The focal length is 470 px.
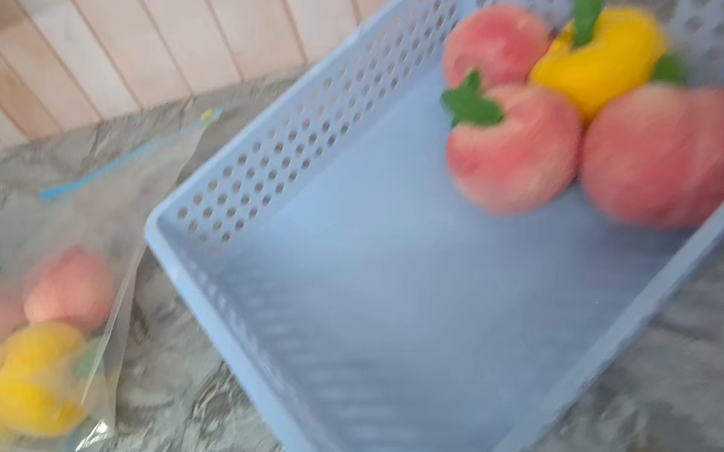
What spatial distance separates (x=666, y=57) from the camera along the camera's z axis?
318 millimetres

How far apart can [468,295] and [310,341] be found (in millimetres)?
109

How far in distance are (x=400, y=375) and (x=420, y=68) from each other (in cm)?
25.0

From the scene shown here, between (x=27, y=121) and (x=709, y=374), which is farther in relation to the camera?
(x=27, y=121)

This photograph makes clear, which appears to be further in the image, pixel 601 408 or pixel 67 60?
pixel 67 60

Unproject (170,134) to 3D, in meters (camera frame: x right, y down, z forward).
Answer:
(-0.221, -0.098, 0.509)

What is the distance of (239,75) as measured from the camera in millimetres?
530

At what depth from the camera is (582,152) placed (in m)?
0.305

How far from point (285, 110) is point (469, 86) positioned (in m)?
0.132

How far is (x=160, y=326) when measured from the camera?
37.8 centimetres

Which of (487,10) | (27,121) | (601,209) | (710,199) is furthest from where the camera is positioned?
(27,121)

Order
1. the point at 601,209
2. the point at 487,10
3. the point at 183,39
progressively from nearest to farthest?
the point at 601,209
the point at 487,10
the point at 183,39

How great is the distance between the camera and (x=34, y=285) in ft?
1.207

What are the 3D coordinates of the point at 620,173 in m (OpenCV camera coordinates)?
(0.132, -0.025, 0.284)

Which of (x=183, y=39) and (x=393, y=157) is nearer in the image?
(x=393, y=157)

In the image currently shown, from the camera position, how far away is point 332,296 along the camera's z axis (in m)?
0.347

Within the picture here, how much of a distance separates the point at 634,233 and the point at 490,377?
11.9 centimetres

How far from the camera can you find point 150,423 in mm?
328

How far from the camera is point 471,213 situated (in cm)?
35.7

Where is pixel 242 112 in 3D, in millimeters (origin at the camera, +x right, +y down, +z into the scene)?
(-136, -117, 510)

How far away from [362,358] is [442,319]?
56 mm

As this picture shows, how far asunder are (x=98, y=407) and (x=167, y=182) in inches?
9.01

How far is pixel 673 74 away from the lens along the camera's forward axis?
315mm
